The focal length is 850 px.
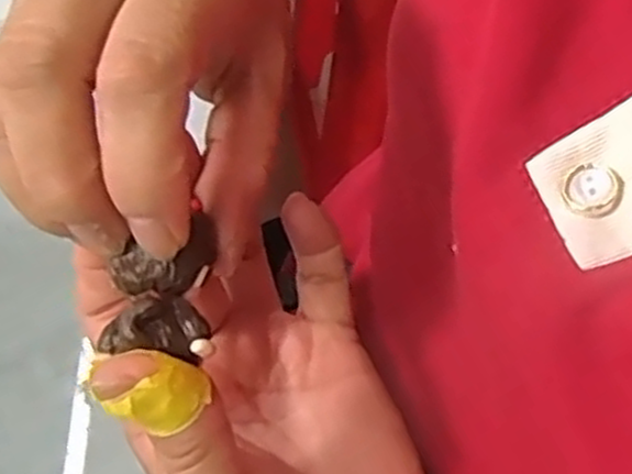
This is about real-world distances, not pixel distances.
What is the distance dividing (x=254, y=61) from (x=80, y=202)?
2.54 inches

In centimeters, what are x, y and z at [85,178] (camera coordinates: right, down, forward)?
(-4.7, -1.2, 17.6)

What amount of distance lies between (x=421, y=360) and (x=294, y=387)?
39mm

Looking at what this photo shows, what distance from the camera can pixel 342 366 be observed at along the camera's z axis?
0.254m

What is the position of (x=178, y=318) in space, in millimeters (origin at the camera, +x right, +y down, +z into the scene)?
(-31, 18, 193)

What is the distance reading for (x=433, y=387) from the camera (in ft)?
0.779

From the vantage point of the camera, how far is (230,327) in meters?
0.246

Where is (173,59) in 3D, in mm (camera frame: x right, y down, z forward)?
(-28, -35, 170)

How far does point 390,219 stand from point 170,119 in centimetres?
8.7

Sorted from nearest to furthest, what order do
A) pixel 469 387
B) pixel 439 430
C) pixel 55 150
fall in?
pixel 55 150 < pixel 469 387 < pixel 439 430

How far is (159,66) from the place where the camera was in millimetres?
167

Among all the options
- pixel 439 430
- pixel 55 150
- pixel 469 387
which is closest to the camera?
pixel 55 150

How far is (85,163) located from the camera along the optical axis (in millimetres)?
175

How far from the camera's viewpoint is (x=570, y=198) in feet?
0.623

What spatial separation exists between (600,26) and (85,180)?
119mm

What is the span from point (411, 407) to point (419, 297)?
0.126 ft

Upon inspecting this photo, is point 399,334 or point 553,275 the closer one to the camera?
point 553,275

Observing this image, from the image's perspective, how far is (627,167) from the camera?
18.7cm

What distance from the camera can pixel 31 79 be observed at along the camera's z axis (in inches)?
6.54

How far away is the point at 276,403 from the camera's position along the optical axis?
24.9 centimetres

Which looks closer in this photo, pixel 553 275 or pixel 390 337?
pixel 553 275

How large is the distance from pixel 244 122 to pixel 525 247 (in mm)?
77
